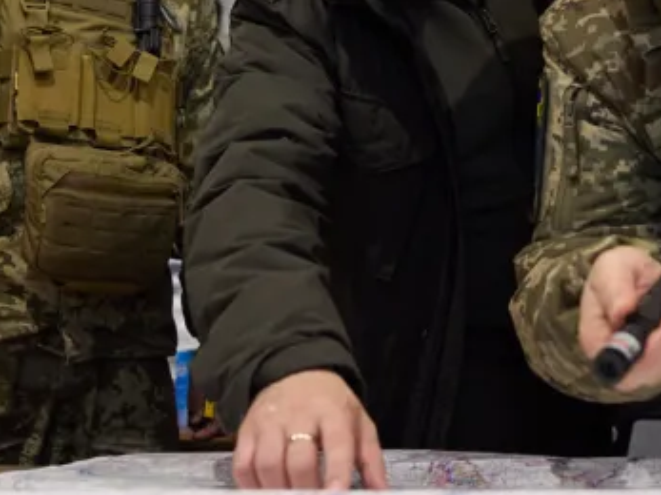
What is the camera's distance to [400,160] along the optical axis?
147 cm

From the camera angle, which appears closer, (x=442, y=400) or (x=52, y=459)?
(x=442, y=400)

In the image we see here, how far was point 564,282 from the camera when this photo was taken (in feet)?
3.41

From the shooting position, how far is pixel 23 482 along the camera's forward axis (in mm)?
1075

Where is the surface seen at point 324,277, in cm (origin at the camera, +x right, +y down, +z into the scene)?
(0, 3, 123)

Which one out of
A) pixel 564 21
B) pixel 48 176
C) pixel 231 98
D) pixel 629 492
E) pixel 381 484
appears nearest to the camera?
pixel 629 492

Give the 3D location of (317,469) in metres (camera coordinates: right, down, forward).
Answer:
(-0.01, 0.16, 0.99)

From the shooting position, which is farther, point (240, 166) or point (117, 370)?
point (117, 370)

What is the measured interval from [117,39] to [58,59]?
3.7 inches

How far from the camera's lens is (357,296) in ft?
5.03

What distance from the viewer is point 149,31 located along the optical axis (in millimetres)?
1851

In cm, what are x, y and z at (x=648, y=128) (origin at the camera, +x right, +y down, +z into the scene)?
(28, -10, 112)

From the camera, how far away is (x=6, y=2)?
1806 mm

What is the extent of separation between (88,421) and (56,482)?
2.33ft

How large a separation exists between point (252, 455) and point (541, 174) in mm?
383

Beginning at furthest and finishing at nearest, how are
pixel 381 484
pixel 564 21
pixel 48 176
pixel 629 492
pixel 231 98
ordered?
pixel 48 176, pixel 231 98, pixel 564 21, pixel 381 484, pixel 629 492

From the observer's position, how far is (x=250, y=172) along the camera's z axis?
1.31 m

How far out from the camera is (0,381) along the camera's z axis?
1.75 metres

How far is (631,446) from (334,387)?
1.17 feet

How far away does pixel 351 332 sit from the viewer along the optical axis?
5.02 feet

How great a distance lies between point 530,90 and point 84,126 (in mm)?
644

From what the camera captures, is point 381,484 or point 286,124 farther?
point 286,124

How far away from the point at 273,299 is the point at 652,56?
395 mm
